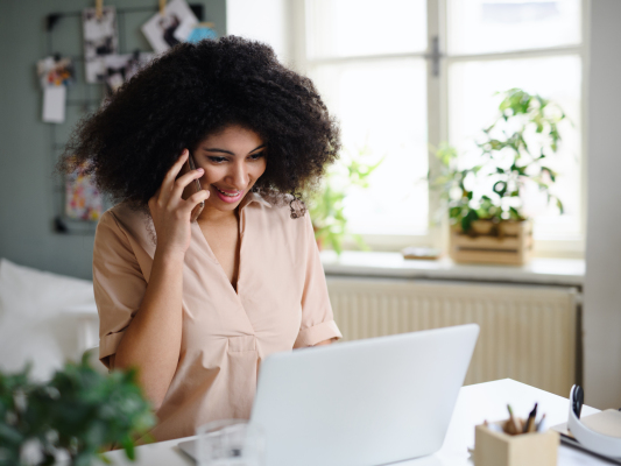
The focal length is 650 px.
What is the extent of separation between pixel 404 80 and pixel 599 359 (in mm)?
1368

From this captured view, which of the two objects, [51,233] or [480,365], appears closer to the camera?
[480,365]

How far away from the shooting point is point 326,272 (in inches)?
106

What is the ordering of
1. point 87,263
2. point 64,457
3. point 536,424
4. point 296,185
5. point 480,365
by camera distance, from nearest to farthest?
point 536,424
point 64,457
point 296,185
point 480,365
point 87,263

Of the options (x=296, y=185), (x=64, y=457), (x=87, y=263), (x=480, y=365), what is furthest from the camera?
(x=87, y=263)

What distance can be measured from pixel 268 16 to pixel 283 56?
179 mm

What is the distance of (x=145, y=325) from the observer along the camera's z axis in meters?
1.19

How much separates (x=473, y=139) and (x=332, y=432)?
1.73m

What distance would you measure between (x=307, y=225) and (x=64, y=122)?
1723 mm

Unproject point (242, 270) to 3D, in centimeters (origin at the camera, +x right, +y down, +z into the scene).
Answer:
(-14, 8, 137)

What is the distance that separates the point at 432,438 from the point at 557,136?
1633mm

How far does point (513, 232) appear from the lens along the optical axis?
2412 millimetres

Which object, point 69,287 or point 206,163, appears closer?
point 206,163

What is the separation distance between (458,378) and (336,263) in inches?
66.5

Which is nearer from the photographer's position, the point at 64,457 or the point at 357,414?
the point at 357,414

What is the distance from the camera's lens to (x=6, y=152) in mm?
2896

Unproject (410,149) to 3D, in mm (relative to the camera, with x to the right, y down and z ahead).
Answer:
(431, -358, 2819)

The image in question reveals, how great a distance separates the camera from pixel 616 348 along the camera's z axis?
6.81 ft

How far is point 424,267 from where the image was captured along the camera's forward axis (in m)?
2.49

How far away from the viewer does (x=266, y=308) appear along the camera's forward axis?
4.47ft

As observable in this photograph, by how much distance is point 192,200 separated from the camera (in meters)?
1.22

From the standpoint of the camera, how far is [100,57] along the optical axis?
2696 millimetres

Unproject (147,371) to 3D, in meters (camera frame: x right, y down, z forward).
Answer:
(-0.30, 0.25, 1.20)
